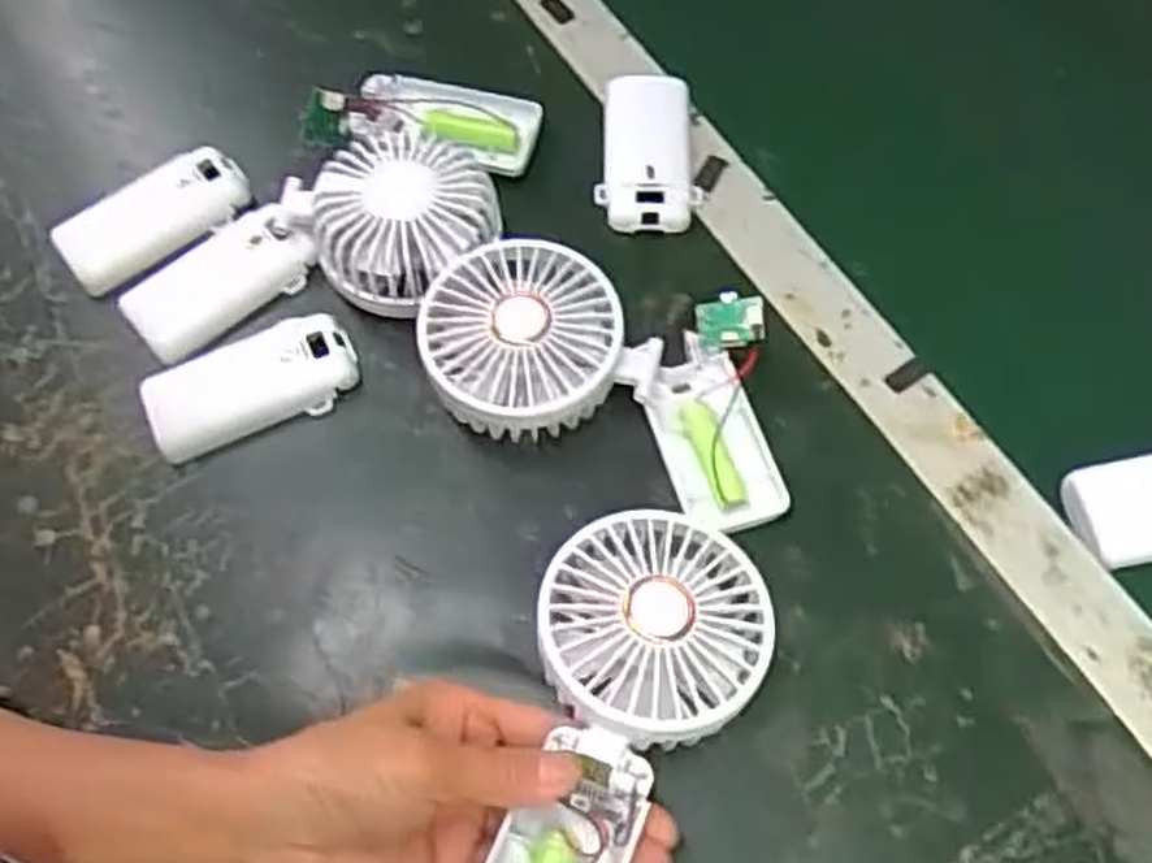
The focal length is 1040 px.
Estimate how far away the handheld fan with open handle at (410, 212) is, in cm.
50.1
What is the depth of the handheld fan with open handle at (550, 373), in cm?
45.4
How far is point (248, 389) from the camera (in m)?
0.476
